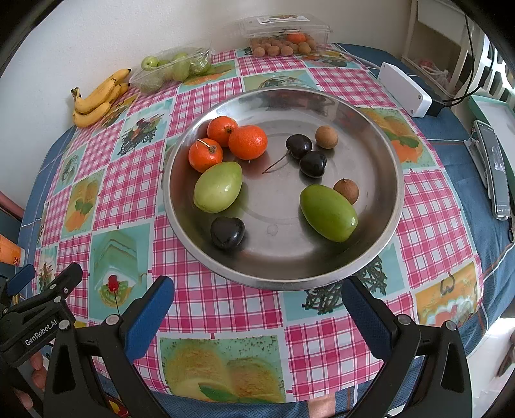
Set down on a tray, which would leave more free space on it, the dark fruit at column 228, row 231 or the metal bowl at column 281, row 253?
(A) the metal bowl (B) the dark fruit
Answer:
(B)
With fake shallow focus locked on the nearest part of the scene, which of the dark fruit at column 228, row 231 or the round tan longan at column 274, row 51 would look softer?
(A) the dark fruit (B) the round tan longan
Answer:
(B)
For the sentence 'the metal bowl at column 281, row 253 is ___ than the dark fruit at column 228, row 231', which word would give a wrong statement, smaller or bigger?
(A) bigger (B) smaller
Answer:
(B)
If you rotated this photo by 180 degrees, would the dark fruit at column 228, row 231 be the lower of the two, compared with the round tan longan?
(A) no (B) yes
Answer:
(A)
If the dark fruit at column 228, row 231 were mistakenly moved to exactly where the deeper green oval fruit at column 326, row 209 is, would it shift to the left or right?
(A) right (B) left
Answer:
(A)
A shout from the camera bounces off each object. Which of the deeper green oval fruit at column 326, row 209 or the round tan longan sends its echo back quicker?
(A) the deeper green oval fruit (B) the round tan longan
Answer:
(A)
